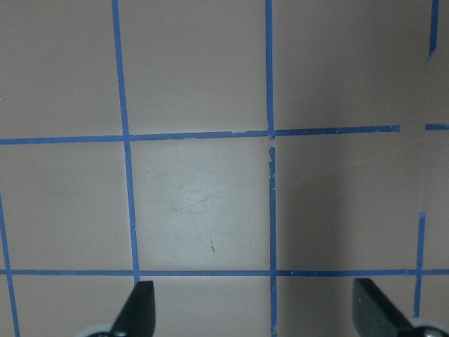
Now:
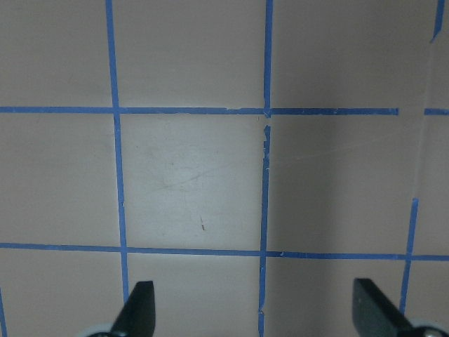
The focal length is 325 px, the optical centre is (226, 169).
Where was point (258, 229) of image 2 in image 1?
[267, 248]
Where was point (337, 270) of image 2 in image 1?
[348, 287]
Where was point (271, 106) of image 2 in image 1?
[275, 128]
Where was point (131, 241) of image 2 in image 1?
[143, 265]
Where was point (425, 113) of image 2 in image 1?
[426, 129]
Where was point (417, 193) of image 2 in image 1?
[423, 207]
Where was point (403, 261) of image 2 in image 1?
[414, 276]
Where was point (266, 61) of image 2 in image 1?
[268, 86]
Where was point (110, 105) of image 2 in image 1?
[120, 133]
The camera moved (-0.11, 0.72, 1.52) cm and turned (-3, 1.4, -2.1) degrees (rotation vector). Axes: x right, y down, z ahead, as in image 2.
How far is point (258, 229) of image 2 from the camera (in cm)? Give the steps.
Same point in image 1: (267, 248)
Lens distortion: small
Without the rotation = (267, 248) rotated by (3, -1.4, 2.1) degrees = (256, 231)
Parallax in x = 256 − 258 = -2 px, too small to triangulate
Depth ≈ 54.5 cm
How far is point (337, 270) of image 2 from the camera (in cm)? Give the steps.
Same point in image 1: (348, 287)
Lens distortion: small
Without the rotation = (348, 287) rotated by (3, -1.4, 2.1) degrees = (333, 271)
Parallax in x = 333 − 337 = -4 px, too small to triangulate
Depth ≈ 55.1 cm
